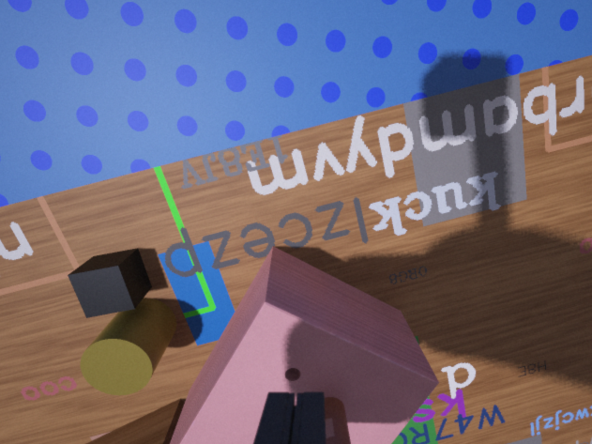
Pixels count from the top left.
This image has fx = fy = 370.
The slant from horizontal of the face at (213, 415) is 0 deg.
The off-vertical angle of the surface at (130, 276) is 0 deg.
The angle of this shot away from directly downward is 17 deg.
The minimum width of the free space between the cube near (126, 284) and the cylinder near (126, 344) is 0.4 centimetres.
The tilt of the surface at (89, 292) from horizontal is 0 deg.
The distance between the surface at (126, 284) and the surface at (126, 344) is 2.4 centimetres.
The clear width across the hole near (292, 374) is 0.6 centimetres.
